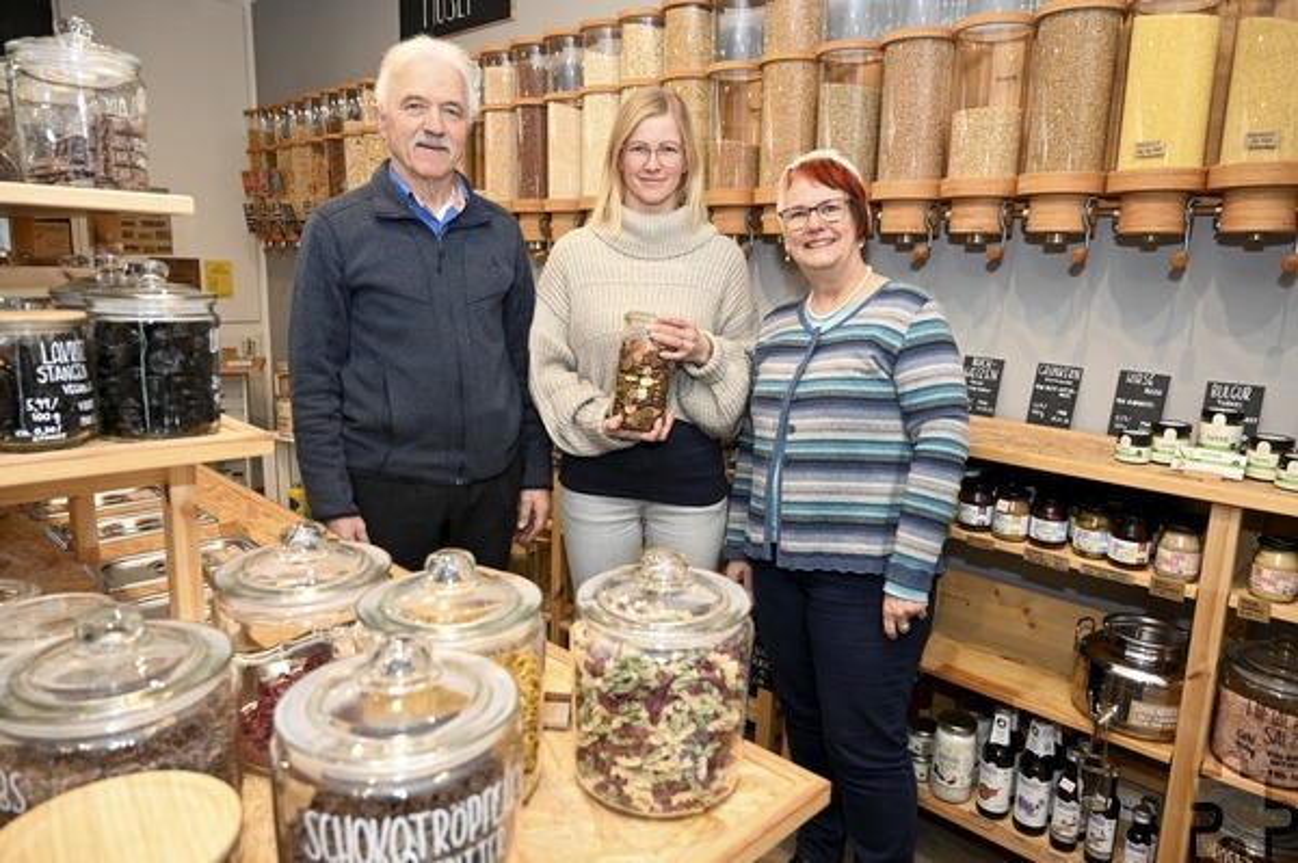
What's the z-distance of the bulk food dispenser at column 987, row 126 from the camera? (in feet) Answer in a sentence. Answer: In camera coordinates, the bulk food dispenser at column 987, row 126 has a depth of 6.8 ft.
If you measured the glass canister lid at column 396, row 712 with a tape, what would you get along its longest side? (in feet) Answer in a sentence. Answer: End to end, the glass canister lid at column 396, row 712 spans about 0.6 ft.
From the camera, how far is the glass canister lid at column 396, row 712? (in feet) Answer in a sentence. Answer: Measured from the camera, the glass canister lid at column 396, row 712 is 2.7 ft away.
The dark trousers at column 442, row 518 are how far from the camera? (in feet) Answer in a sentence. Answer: The dark trousers at column 442, row 518 sit 6.7 ft from the camera.
